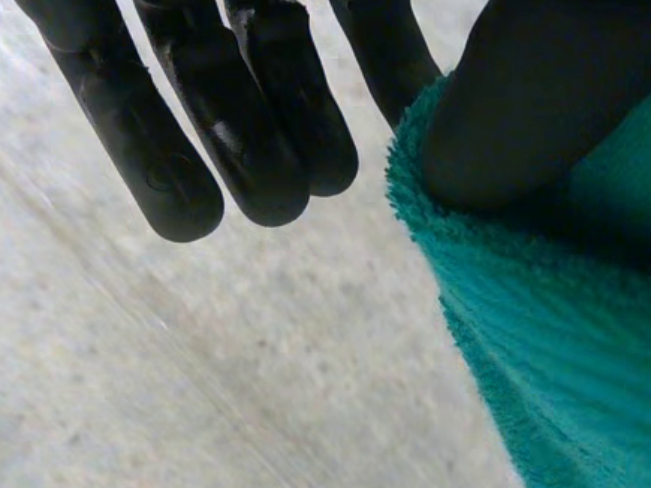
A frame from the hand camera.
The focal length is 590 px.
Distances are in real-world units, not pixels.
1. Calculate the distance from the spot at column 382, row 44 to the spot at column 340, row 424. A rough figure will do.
Close to 59 cm.
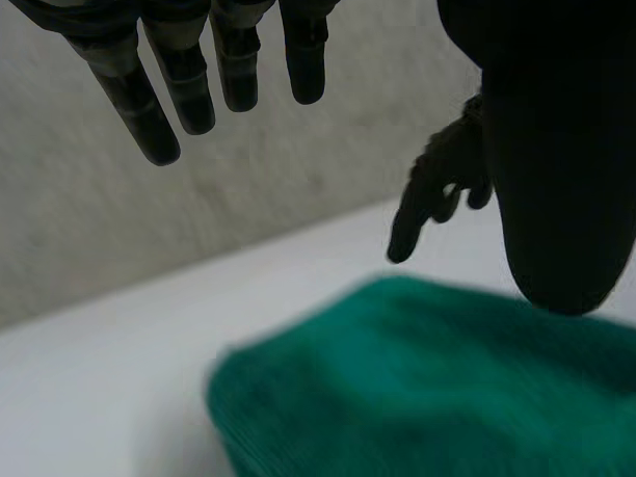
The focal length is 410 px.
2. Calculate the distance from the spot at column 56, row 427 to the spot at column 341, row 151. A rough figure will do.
Close to 57 cm.
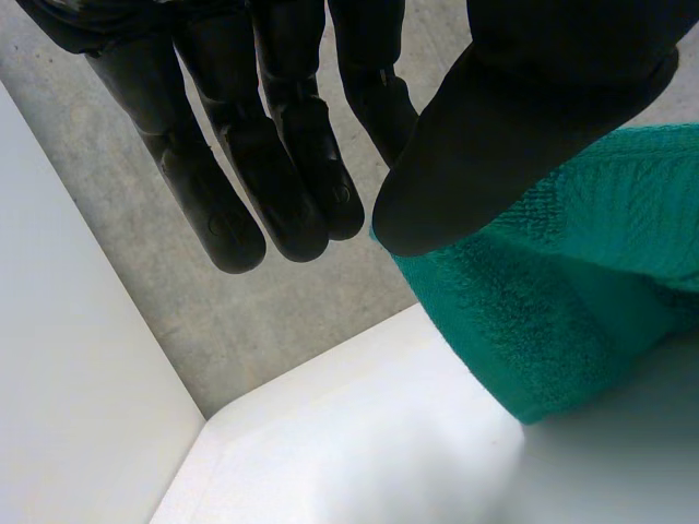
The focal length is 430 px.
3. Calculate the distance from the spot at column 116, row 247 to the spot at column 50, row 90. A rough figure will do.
Close to 23 cm.
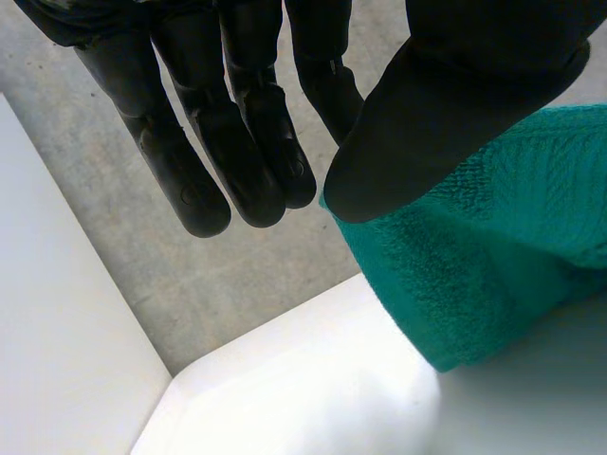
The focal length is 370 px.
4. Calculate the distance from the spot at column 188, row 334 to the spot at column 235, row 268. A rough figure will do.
Close to 14 cm.
